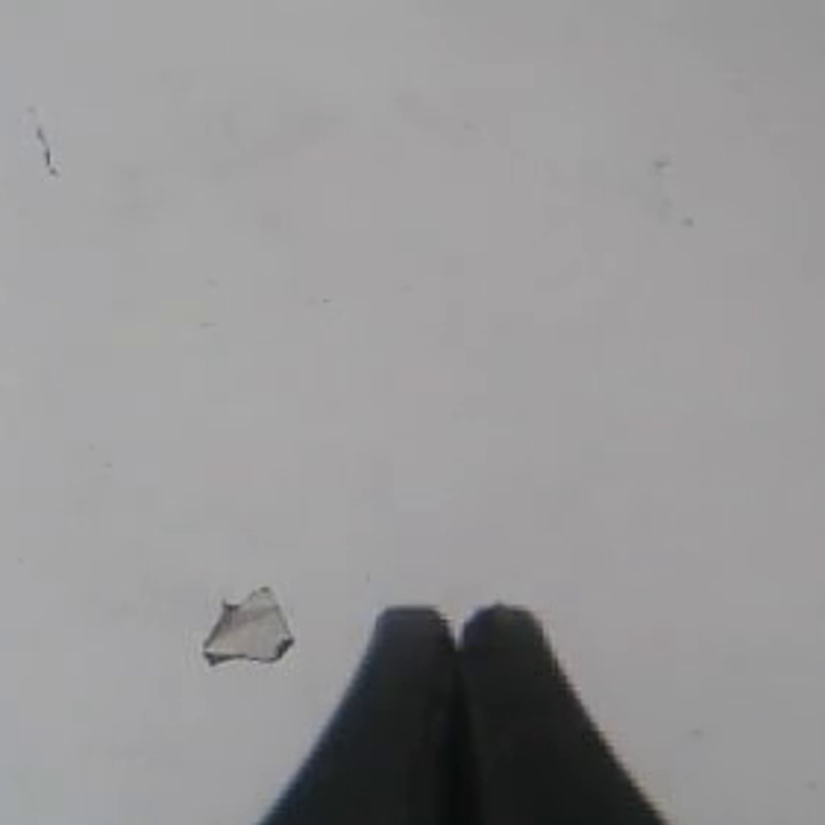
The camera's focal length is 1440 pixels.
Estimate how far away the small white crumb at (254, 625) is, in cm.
34.6
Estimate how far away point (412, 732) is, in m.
0.094
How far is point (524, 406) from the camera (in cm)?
42.8
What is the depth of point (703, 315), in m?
0.472
